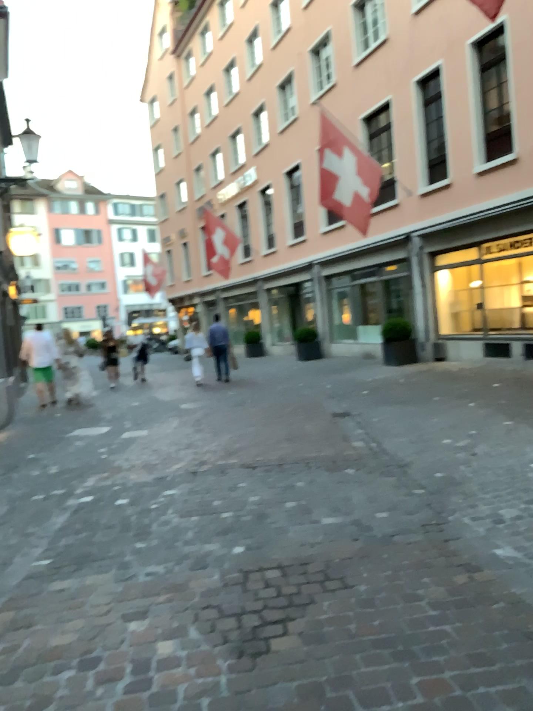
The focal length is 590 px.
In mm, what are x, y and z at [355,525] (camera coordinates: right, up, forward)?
(558, -1098, 3684)

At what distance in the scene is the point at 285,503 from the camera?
13.8ft

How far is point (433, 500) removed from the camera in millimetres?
4062

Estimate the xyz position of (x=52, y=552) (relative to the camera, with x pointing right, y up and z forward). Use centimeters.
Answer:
(-129, -124, 361)

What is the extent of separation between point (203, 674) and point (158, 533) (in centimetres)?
164

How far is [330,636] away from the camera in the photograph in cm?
239

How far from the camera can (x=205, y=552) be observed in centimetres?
339

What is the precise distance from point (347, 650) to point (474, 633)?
520 millimetres

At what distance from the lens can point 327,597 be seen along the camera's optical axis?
8.95 feet

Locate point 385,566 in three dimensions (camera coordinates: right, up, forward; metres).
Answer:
(0.61, -1.12, 3.03)

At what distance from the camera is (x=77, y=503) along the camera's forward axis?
4594 mm

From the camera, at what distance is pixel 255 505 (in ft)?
13.8

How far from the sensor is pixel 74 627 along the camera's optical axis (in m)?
2.64

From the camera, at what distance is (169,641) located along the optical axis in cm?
245
